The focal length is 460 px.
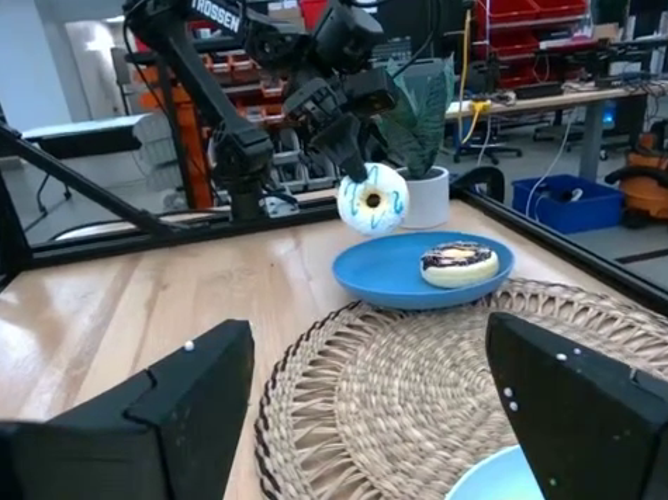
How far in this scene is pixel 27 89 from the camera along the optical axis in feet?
14.69

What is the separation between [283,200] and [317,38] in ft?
1.01

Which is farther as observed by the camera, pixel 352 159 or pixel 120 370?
pixel 352 159

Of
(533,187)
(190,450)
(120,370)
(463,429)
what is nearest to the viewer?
(190,450)

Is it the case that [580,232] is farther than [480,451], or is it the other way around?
[580,232]

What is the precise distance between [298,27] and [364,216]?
0.27 m

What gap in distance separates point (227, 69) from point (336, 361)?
2.15m

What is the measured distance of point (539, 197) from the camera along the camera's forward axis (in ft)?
9.03

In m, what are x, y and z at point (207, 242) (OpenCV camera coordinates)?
(-0.205, -0.012, 0.734)

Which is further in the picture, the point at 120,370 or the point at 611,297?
the point at 611,297

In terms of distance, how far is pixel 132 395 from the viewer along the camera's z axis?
6.4 centimetres

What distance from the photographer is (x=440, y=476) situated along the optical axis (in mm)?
282

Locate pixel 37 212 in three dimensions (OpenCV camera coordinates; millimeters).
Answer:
(-2443, -306, 3696)

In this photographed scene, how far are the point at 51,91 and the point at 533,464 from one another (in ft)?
18.19

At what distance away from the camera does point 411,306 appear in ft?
1.44

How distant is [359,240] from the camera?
673 millimetres

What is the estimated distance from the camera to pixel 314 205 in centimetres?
80.7

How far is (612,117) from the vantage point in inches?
150.40

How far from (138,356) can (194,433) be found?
42.7cm

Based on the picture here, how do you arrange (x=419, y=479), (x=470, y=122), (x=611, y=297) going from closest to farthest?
(x=419, y=479)
(x=611, y=297)
(x=470, y=122)

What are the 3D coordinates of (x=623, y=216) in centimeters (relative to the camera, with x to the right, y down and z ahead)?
(172.2, -19.6, 271.6)

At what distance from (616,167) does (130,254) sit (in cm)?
358.1

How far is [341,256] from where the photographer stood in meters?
0.55
